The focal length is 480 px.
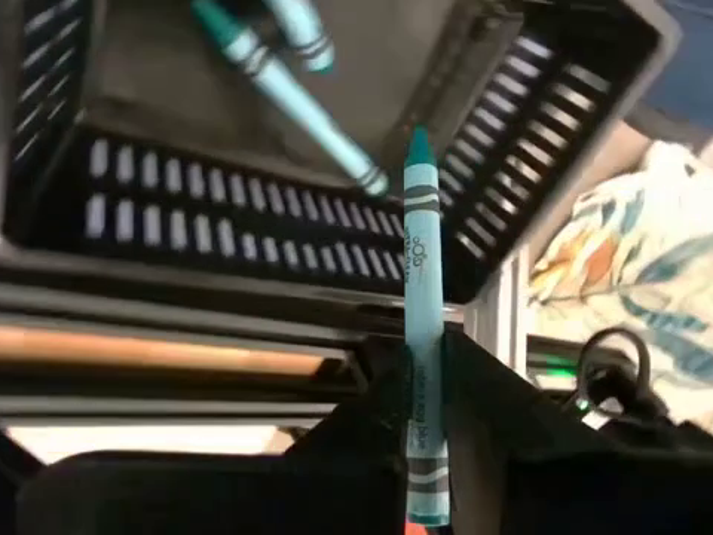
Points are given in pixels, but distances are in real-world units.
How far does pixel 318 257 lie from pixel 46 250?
0.078 meters

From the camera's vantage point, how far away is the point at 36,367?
19.8cm

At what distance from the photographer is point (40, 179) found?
0.117 meters

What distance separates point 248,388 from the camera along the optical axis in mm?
258

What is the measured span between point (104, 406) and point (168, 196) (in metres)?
0.122

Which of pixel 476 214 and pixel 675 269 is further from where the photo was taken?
pixel 675 269

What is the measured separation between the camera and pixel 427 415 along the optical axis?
9.2 centimetres

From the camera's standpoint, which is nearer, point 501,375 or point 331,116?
point 501,375

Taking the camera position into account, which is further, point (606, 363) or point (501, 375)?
point (606, 363)

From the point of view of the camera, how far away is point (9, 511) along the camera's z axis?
0.107 m

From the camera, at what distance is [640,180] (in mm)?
1683

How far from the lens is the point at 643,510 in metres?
0.035

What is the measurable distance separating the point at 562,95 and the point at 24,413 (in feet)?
0.786

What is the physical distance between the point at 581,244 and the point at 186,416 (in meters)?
1.743

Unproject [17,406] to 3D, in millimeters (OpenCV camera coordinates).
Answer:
(-137, 56, 193)

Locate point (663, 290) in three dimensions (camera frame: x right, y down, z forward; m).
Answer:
(0.962, 0.072, 1.488)

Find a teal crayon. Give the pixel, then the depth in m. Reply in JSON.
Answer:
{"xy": [419, 283], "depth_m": 0.105}

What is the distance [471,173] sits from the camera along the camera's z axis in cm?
18.5
